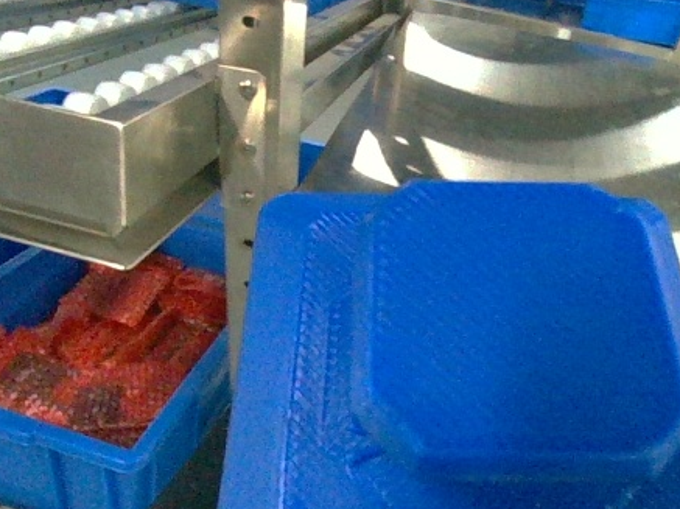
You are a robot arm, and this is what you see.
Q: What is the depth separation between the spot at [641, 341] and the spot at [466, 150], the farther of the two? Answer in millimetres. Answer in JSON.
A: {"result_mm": 626}
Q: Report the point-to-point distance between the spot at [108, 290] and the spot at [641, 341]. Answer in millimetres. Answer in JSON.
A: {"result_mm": 1015}
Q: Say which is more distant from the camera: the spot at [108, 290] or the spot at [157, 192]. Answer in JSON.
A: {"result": "spot at [108, 290]"}
